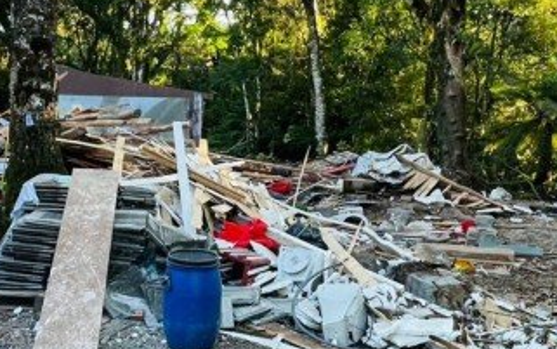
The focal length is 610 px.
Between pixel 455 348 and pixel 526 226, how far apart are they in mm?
5956

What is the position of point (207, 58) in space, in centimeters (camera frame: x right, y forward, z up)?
(-306, 2525, 494)

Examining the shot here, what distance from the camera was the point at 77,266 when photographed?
4467mm

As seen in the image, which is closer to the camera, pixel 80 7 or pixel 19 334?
pixel 19 334

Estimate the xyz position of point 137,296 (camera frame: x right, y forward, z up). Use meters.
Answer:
(-1.12, 4.75, -0.95)

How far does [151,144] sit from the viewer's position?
7.63 m

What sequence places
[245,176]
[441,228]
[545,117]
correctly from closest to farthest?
[441,228], [245,176], [545,117]

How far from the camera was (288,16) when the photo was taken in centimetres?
2040

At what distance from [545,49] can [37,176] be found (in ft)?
48.7

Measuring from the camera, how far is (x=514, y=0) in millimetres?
14831

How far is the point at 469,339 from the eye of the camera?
175 inches

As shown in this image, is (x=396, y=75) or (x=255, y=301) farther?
(x=396, y=75)

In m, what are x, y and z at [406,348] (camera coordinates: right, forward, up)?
(0.88, 4.29, -1.19)

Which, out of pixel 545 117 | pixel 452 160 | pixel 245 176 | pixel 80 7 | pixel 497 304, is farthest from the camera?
pixel 80 7

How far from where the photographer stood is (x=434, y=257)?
6353mm

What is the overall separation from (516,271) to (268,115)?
15.7 m

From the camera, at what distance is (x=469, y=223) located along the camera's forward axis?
886 centimetres

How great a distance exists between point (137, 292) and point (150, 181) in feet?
4.96

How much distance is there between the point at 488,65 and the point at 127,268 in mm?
14235

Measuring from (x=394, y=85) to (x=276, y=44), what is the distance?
483 centimetres

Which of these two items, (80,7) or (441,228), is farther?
(80,7)

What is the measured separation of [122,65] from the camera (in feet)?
77.8

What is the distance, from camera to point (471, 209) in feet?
33.7
